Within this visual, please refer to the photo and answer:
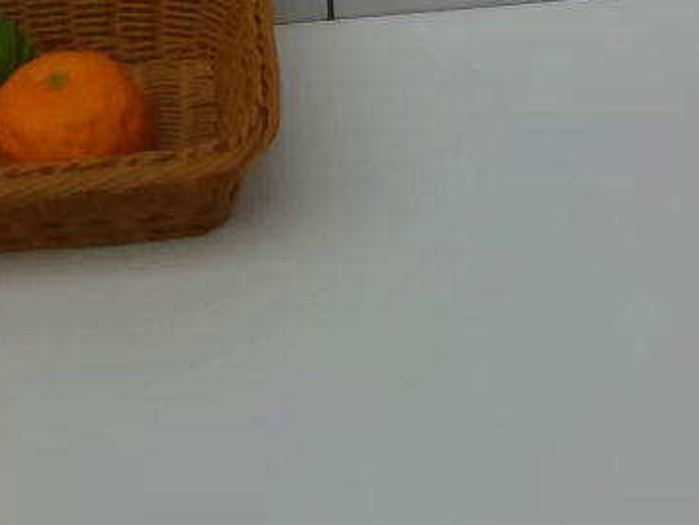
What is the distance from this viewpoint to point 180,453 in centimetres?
46.2

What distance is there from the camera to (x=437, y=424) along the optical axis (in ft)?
1.537

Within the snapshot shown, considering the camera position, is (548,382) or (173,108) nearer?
(548,382)

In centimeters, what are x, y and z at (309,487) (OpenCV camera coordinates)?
(-1.6, 8.8, 44.9)

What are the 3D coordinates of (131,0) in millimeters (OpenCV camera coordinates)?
(-116, -139, 614)

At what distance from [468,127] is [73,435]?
0.261m

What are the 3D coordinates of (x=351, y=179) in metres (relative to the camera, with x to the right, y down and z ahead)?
(0.001, -0.041, 0.577)

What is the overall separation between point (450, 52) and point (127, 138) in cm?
20.5

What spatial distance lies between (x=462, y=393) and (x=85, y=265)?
7.49 inches

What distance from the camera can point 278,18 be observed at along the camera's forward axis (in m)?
0.665

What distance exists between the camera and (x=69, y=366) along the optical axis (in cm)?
49.7

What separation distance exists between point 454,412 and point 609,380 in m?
0.065

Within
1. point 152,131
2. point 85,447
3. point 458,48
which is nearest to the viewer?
point 85,447

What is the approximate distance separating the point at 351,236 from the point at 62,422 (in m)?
0.162

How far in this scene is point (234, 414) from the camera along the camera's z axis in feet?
1.561

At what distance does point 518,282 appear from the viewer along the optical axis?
52.3 cm

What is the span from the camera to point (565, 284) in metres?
0.522

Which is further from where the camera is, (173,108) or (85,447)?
(173,108)

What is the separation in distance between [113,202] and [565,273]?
205 millimetres

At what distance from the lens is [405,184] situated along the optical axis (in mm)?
572

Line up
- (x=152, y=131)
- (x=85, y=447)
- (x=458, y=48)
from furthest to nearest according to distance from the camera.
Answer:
(x=458, y=48) → (x=152, y=131) → (x=85, y=447)

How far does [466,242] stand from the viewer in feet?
1.781

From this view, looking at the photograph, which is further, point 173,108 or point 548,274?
point 173,108
